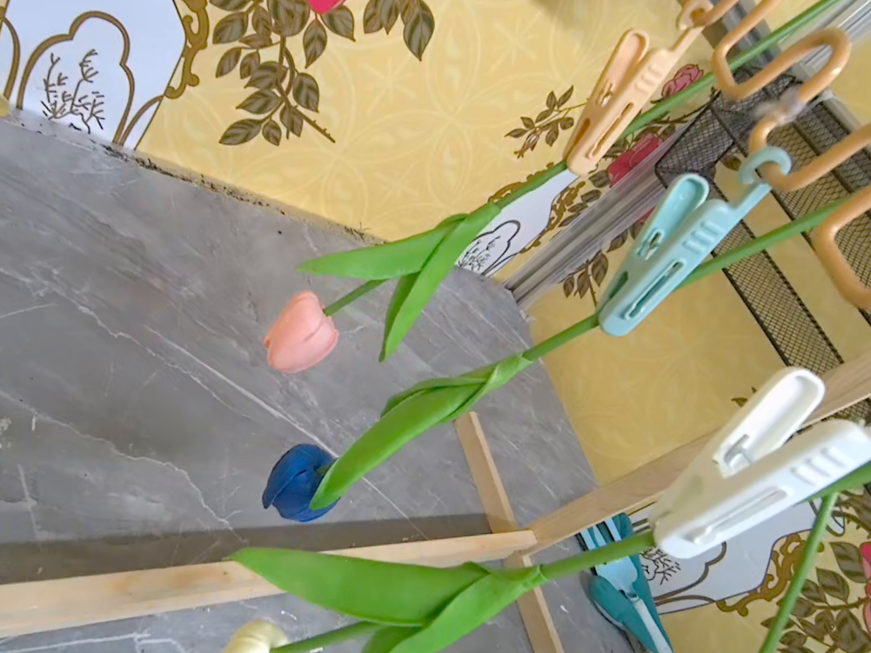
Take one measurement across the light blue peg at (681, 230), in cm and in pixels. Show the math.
Actual size ≈ 2.4 cm
Edge pixels: (657, 207), (709, 256)
Apparent size = √((709 - 657)² + (256 - 207)²) = 71 px
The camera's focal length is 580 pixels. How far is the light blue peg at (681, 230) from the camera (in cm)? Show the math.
Distance = focal length × actual size / apparent size = 580 × 2.4 / 71 = 19.6 cm
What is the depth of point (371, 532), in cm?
48.2
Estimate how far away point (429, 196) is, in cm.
72.2
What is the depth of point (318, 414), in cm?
51.2
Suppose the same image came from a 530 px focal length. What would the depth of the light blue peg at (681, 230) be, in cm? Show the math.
Distance = focal length × actual size / apparent size = 530 × 2.4 / 71 = 17.9 cm
